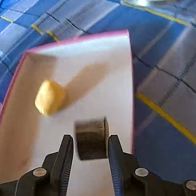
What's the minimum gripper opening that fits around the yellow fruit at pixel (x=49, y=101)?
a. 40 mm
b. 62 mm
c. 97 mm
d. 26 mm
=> a
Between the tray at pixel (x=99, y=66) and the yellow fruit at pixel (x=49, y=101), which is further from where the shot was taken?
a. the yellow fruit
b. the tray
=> b
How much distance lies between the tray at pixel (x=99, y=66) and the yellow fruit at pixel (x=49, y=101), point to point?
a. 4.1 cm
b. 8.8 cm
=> b
